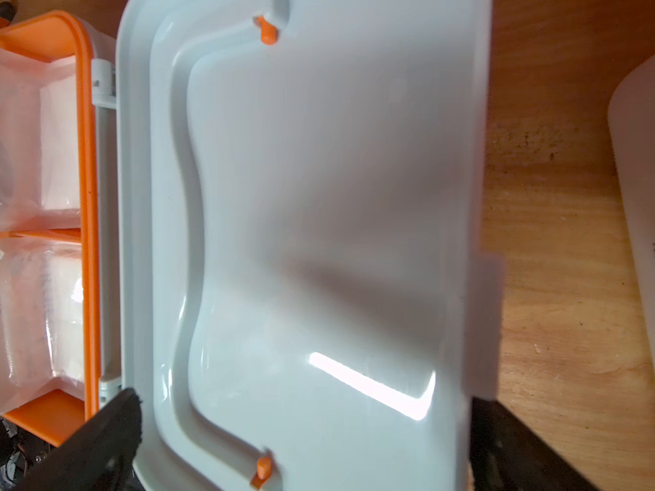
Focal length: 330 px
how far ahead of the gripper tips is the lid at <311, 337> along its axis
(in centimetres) 3.1 cm along the approach axis.
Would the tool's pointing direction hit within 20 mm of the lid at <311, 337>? Yes.
